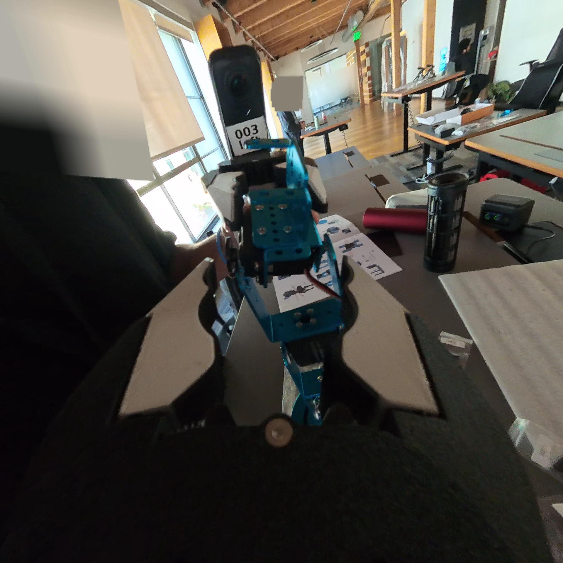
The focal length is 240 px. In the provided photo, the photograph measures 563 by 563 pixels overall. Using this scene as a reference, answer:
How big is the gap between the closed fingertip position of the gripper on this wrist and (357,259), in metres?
0.490

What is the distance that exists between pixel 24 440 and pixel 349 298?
0.261 meters

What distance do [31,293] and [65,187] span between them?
0.112m

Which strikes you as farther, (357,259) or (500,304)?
(357,259)

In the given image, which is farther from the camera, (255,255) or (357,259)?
(357,259)

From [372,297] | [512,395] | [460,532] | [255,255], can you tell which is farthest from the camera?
[512,395]

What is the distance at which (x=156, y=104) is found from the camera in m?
2.505

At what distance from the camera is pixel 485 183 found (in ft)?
2.274

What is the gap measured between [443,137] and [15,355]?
3179 millimetres

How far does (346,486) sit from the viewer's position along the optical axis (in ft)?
0.144

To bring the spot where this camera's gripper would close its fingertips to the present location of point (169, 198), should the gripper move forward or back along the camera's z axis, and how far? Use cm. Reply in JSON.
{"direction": "forward", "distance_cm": 263.1}

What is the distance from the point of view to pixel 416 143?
15.452ft

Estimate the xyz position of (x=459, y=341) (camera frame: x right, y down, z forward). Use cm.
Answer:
(27.0, 9.1, 35.9)

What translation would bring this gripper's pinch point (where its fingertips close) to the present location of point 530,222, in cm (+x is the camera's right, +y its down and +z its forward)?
(54.0, -11.3, 35.8)

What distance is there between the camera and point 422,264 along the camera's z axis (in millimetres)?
518

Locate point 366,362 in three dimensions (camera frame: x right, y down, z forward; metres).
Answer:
(0.026, 0.024, 0.071)

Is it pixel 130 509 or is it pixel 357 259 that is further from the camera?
pixel 357 259

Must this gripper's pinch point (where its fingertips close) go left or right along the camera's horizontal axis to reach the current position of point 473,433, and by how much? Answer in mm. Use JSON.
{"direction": "right", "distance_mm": 45}

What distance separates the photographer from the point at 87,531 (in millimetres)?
39

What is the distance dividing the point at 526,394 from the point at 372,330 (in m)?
0.352

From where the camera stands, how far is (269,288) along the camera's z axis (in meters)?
0.621

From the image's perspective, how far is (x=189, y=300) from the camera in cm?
9.7

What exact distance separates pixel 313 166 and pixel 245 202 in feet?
0.264

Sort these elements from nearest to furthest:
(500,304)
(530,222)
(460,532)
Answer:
(460,532), (500,304), (530,222)

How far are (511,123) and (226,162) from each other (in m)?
3.087

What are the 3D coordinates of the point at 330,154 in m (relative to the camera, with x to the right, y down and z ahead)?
(0.696, -1.793, 3.347)

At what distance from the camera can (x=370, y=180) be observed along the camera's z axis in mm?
1906
